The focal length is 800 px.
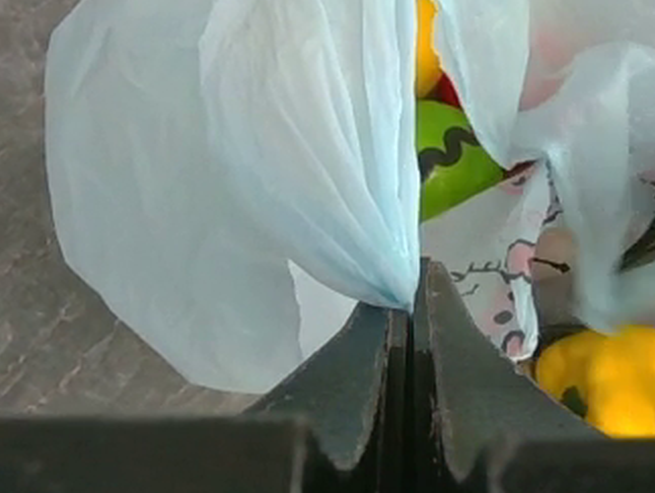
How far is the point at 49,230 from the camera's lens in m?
0.398

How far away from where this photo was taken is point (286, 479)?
36 mm

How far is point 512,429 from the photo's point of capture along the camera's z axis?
0.078 m

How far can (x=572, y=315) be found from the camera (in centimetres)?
47.0

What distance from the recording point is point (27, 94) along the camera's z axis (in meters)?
0.406

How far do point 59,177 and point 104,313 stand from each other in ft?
0.225

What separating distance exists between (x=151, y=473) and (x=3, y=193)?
1.277ft

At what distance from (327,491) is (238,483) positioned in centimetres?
1.0

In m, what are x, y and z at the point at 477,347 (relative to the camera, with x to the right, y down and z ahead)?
(0.020, 0.013, 0.104)

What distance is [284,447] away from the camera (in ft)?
0.121

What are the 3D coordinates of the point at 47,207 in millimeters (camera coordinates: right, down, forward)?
(-134, -19, 400)

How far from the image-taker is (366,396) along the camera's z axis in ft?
0.289

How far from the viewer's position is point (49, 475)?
0.115ft

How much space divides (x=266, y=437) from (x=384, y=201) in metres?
0.097

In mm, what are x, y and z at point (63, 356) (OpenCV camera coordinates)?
(-121, 50, 390)

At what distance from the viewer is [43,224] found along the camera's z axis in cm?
39.7
